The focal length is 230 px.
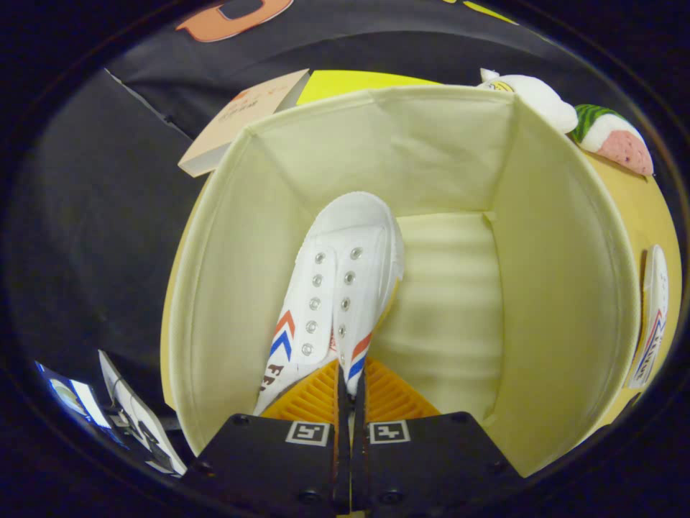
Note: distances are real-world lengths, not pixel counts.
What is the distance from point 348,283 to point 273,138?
131mm

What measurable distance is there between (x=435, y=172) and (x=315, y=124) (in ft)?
0.338

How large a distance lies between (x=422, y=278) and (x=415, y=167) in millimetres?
117

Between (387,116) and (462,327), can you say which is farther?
(462,327)

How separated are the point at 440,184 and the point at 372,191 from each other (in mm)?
61

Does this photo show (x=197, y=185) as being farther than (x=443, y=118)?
Yes

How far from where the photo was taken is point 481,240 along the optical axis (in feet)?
0.674

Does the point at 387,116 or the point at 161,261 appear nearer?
the point at 387,116

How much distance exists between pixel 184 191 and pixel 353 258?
2.443 feet

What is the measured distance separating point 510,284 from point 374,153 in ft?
0.550

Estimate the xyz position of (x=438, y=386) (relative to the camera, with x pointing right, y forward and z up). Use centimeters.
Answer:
(8.5, 16.8, -13.3)

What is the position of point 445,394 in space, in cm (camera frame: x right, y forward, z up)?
(9.2, 16.2, -14.3)

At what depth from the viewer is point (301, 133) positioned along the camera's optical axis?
140 millimetres

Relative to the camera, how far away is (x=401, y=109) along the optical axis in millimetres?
116

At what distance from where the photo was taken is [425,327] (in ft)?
0.638

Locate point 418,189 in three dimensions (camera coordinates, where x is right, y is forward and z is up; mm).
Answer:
(65, 191, 71)

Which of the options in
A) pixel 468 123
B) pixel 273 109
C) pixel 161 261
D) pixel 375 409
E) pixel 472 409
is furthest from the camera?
pixel 161 261

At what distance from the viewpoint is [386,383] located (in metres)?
0.102

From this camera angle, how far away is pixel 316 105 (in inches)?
4.60

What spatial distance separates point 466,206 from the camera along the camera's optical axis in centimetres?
20.3

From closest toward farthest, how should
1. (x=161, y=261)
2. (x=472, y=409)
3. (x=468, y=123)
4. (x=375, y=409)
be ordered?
(x=375, y=409), (x=468, y=123), (x=472, y=409), (x=161, y=261)

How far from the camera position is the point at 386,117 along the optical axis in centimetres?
12.4

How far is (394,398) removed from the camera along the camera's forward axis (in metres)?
0.089
